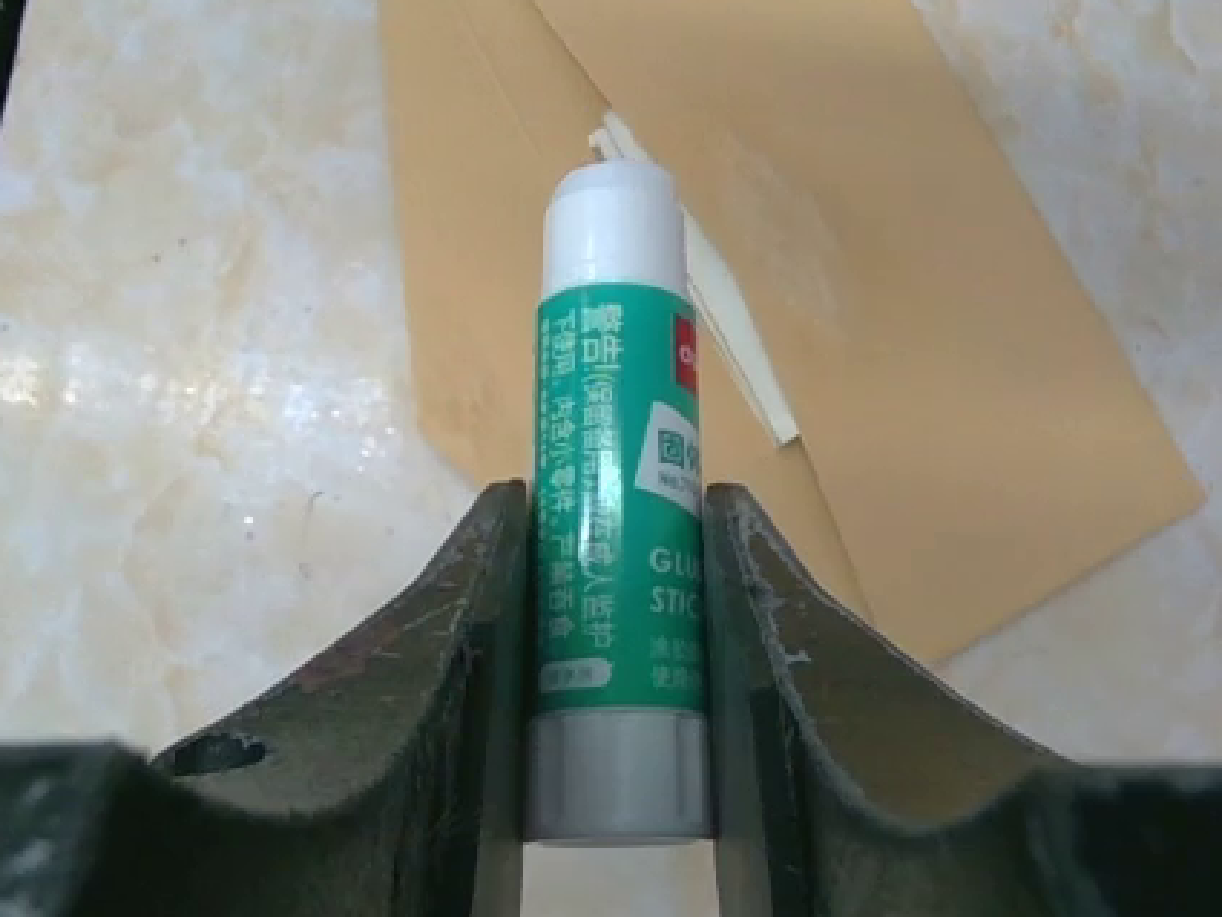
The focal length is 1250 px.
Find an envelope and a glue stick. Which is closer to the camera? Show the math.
Envelope: at (697, 4), depth ≈ 33.5 cm
Glue stick: at (619, 702), depth ≈ 11.9 cm
Depths: 11.9 < 33.5
Closer to the camera: glue stick
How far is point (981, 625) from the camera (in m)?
0.31
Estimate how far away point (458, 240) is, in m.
0.32
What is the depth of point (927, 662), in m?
0.31
